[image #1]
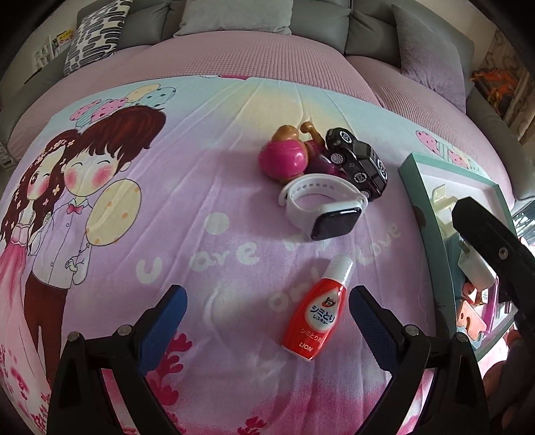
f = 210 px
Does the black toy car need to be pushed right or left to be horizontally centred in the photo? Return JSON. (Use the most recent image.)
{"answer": "left"}

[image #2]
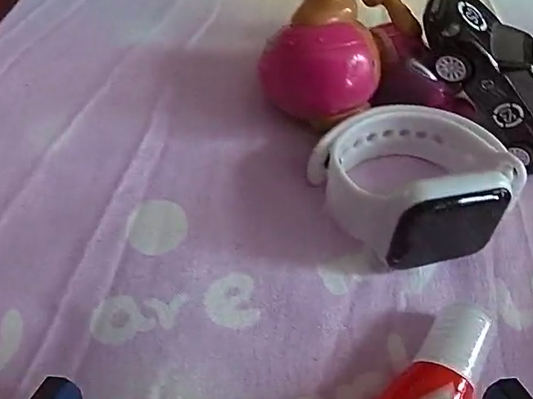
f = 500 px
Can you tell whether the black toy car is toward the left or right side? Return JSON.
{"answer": "right"}

